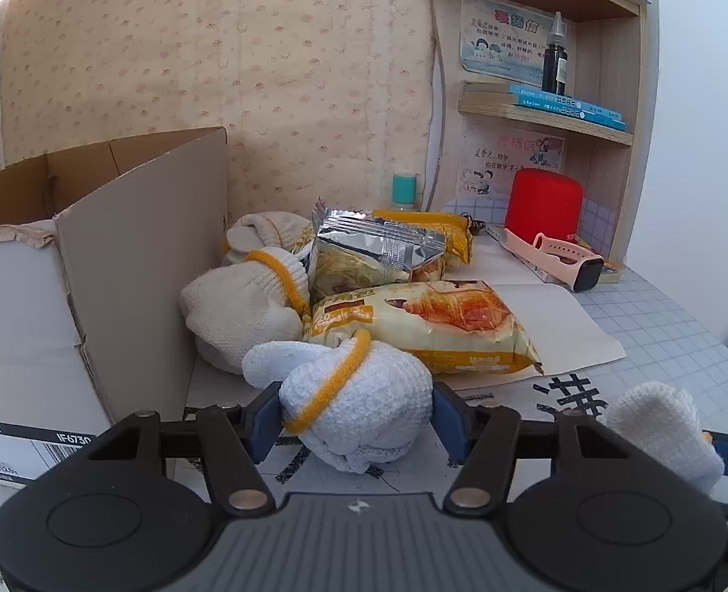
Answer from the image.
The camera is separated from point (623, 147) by 0.308 m.
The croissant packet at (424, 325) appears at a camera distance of 0.174 m.
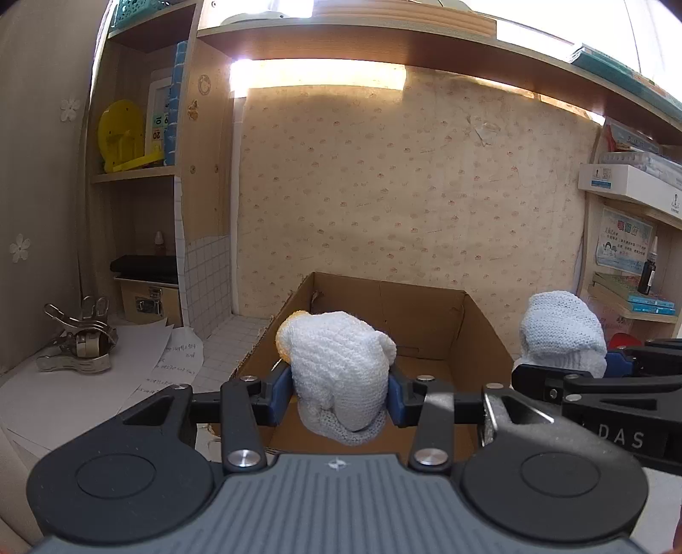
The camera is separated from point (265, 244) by 0.507 m.
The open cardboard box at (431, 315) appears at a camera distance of 0.448 m.
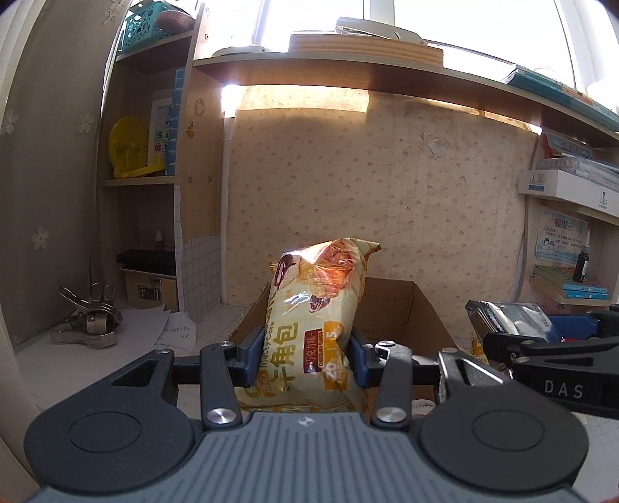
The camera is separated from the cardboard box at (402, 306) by 0.470 m.
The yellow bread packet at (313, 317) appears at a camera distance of 0.128 m.
